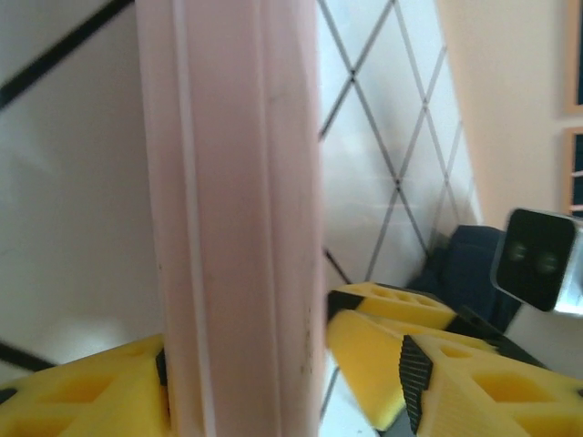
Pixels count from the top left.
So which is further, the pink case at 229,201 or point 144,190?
point 144,190
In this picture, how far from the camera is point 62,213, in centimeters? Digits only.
9.5
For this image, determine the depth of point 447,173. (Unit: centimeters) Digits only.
39.6
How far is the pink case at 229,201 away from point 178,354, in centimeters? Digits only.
3.5
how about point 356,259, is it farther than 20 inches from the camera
No
